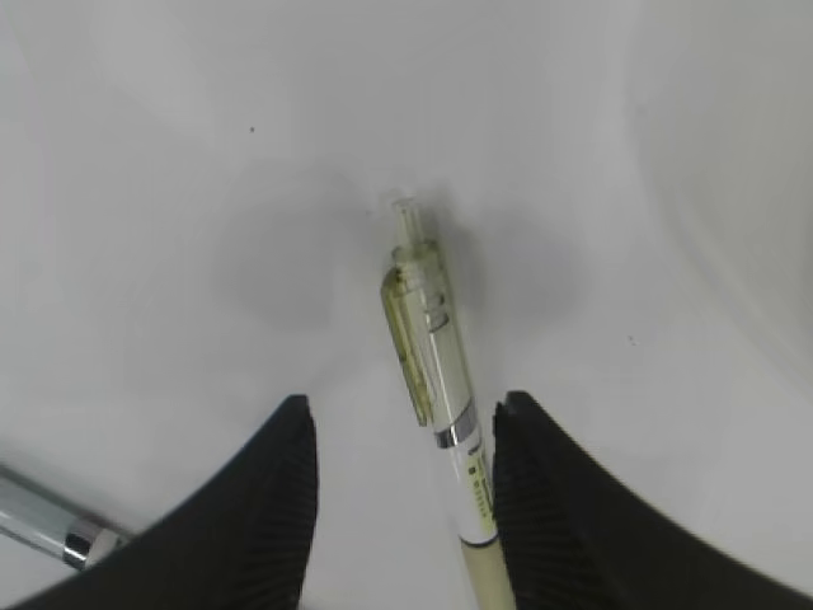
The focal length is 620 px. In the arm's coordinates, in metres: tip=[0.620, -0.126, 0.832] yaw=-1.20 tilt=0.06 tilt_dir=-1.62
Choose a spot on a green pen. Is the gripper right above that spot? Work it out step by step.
Green pen: pixel (435, 350)
Going straight down, the gripper lands at: (394, 336)
Gap right in the image ≈ 0.010 m
Gap up in the image ≈ -0.003 m
Image right, in the arm's axes = (cos(yaw), sin(yaw)) = (cos(-1.20), sin(-1.20)) = (0.362, -0.932)
Image up, in the arm's axes = (-sin(yaw), cos(yaw)) = (0.932, 0.362)
Move = gap right * image right + gap up * image up = 0.010 * (0.362, -0.932) + (-0.003) * (0.932, 0.362) = (0.001, -0.010) m
Target = tip + move = (0.620, -0.126) + (0.001, -0.010) = (0.621, -0.136) m
Distance to move = sqrt(0.001^2 + (-0.010)^2) = 0.010 m
Lined up (within 0.02 m)? 0.010 < 0.02, so yes
